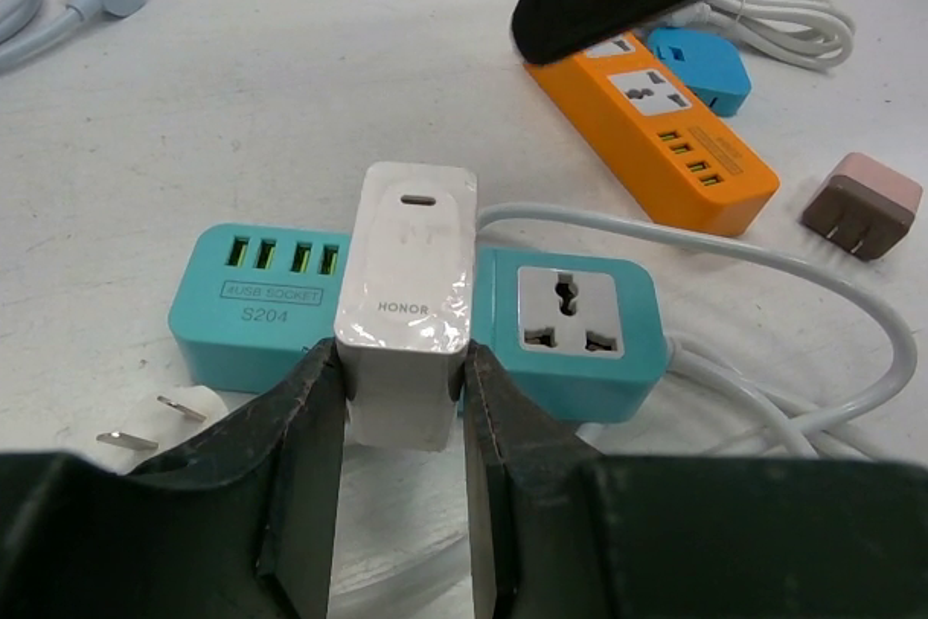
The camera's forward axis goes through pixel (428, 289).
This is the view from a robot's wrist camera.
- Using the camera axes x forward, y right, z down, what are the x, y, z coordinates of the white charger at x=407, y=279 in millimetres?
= (133, -5, -2)
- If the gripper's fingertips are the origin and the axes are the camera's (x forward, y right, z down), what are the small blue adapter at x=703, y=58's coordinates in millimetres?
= (212, 172, -157)
